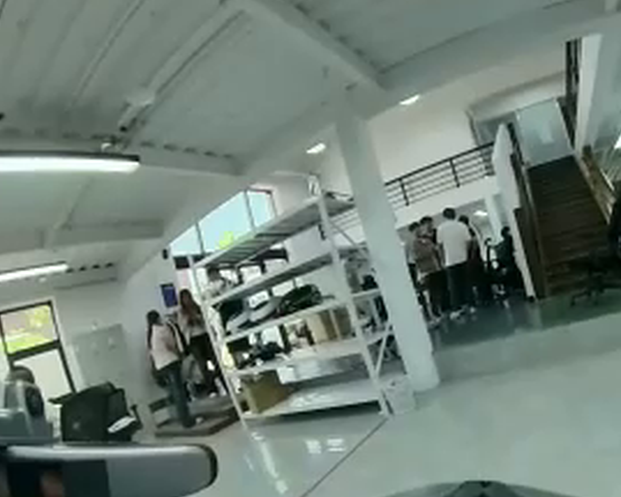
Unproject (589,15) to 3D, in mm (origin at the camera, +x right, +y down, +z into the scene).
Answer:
(1819, -1941, 1903)

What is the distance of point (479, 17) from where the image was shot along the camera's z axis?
2.35 meters

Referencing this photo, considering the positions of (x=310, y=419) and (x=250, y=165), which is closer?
(x=310, y=419)

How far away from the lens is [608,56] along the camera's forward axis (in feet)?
7.62

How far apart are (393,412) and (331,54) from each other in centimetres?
269.1

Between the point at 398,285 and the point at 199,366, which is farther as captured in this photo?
the point at 199,366

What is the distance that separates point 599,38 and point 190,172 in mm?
3946

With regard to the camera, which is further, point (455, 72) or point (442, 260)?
point (442, 260)

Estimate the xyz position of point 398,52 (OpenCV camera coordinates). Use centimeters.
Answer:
(58.8, -164.1, 278.7)

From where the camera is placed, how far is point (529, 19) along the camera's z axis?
2216 mm

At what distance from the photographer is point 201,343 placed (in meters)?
5.28

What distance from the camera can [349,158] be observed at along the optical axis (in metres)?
3.26

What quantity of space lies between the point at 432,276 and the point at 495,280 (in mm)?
952

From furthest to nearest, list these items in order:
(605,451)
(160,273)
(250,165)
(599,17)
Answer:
(160,273) → (250,165) → (599,17) → (605,451)

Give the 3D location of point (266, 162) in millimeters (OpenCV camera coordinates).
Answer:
(-475, -882, 3956)

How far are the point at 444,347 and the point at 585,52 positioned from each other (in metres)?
3.39

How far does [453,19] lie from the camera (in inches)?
94.19

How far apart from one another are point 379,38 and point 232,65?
3.589 ft

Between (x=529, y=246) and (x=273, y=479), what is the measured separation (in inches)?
148.72

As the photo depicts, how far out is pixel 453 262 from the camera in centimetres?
469.7

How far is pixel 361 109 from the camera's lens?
321.8 cm

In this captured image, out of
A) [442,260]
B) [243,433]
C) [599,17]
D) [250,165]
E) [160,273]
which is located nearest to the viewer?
[599,17]

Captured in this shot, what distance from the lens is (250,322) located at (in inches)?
146.71
